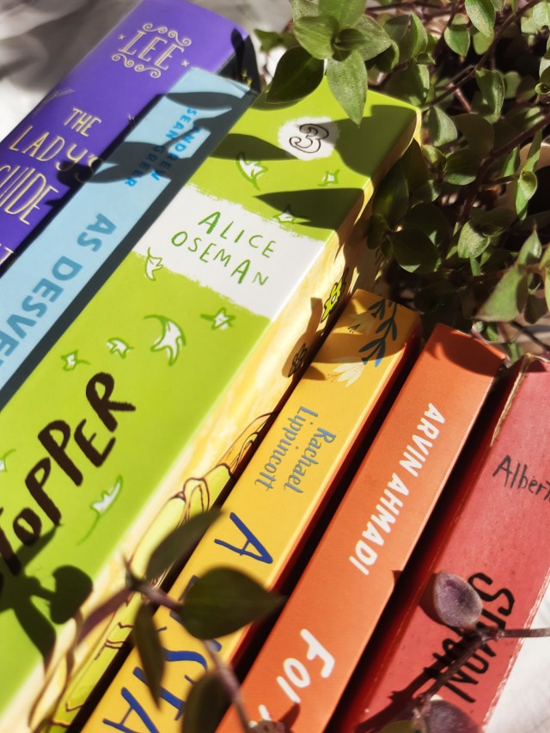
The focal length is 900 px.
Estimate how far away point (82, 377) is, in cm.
28.0
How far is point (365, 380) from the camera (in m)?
0.306
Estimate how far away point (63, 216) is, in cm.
31.1
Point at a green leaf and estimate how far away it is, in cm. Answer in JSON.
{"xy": [224, 603], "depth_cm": 23.2}
